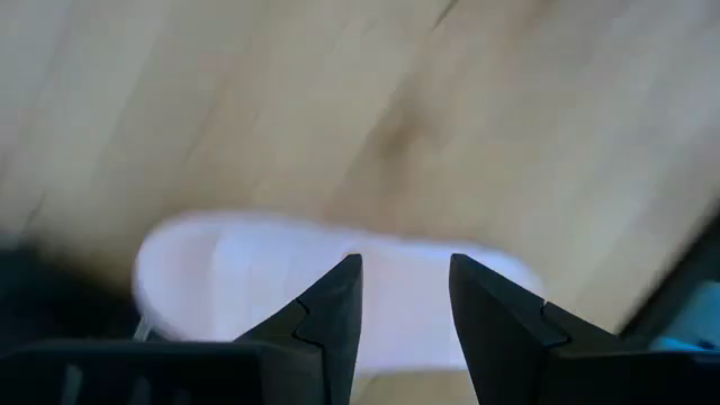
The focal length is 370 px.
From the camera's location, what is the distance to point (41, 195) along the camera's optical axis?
8.93 inches

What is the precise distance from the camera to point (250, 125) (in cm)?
22.7

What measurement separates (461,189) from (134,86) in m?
0.21

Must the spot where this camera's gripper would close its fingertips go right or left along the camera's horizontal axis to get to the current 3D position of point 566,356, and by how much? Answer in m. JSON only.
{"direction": "right", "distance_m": 0.020}

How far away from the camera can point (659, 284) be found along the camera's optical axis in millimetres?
268

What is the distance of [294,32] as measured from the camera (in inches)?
8.59

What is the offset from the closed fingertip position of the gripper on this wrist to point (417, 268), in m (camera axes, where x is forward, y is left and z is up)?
(0.143, -0.028, -0.024)

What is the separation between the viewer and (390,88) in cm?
22.8

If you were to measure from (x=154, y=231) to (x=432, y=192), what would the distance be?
184mm

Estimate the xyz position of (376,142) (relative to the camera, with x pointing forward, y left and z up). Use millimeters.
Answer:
(234, -8, 41)

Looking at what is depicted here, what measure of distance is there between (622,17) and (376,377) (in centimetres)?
29.3

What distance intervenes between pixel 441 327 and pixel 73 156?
0.27 meters

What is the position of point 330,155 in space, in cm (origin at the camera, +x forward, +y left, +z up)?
(23.4, 2.1, 3.2)

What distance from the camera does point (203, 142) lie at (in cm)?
22.7

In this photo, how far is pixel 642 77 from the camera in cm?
23.6

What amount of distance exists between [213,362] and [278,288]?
218mm

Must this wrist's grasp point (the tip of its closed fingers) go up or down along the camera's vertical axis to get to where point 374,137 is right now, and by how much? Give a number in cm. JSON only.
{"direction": "up", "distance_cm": 6.3}

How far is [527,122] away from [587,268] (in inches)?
4.59

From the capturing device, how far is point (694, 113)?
0.796 feet

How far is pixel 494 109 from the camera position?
0.23m

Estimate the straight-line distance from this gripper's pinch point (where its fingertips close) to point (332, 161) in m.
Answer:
0.14

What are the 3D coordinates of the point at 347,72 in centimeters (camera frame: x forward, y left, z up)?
(22.5, 1.0, 8.3)
